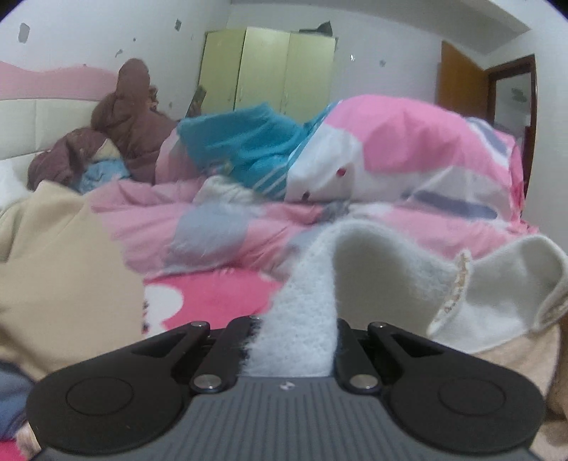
Range to the point at (430,380)?
It's 5.5 centimeters away.
Range to the point at (66,256)?
It's 23.8 centimeters away.
Range to the point at (349,123)?
It's 58.1 centimeters away.
Range to the point at (285,260)?
It's 52.2 centimeters away.
Range to the point at (147,271)?
It's 44.0 centimeters away.
Range to the point at (339,429)?
It's 4.5 centimeters away.
